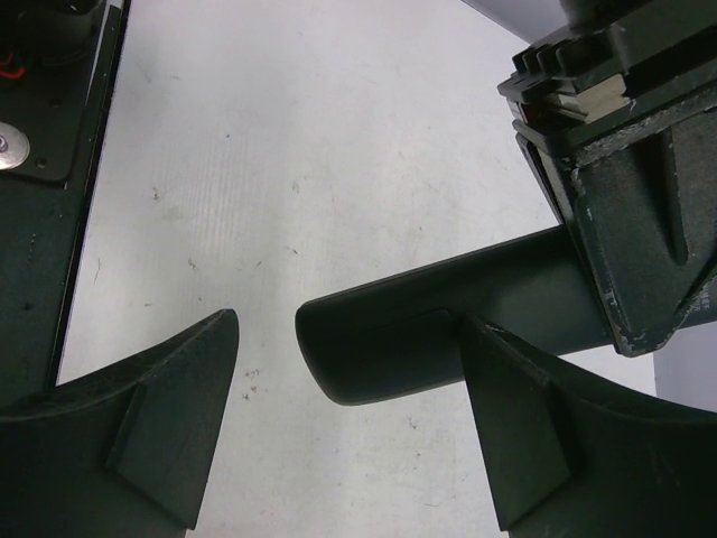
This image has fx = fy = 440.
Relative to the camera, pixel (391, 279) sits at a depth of 16.4 centimeters.
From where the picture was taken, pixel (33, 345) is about 25.0 centimeters away.
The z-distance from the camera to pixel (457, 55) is 49.4 centimeters.
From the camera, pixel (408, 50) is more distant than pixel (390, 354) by 29.7 centimeters.
